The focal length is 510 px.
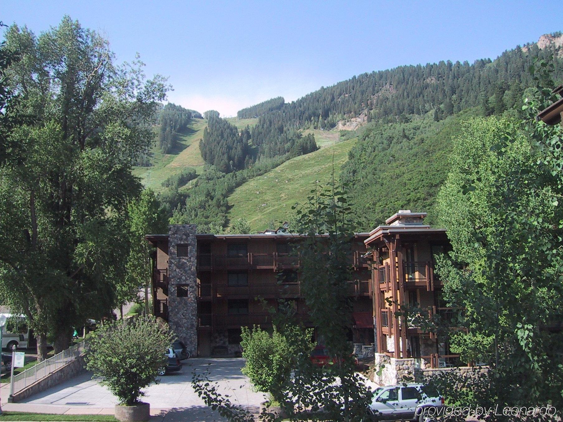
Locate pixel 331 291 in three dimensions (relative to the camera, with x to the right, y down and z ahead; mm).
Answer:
(626, 1019, 6422)

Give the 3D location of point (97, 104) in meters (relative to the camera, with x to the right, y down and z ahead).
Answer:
(-12.89, -7.49, 35.75)

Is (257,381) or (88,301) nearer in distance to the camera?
(257,381)

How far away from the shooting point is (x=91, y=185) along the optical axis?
104 feet

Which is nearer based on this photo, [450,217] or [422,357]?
[422,357]

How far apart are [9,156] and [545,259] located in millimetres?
13923

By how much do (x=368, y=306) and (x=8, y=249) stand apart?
93.5ft

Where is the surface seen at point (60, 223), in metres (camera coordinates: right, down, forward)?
(-14.27, 0.84, 32.94)

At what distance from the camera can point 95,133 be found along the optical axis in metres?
36.0

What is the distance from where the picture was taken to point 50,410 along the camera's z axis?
66.2 ft

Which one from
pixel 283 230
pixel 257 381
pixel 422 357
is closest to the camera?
pixel 283 230

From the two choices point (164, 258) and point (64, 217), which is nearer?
point (64, 217)

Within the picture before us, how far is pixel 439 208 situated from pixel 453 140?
5.80 m

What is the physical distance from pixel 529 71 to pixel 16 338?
43177mm

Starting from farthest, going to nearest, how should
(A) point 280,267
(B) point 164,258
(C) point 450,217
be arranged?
(B) point 164,258 → (A) point 280,267 → (C) point 450,217

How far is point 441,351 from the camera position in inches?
1243

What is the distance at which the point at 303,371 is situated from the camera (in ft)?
20.8

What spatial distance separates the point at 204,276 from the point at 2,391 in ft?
73.3

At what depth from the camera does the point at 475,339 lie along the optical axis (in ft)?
75.5

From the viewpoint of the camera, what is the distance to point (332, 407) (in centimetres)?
612

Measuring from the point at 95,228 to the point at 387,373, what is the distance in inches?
737

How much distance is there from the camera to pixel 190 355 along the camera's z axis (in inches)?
1597

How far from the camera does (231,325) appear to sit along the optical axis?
143 ft
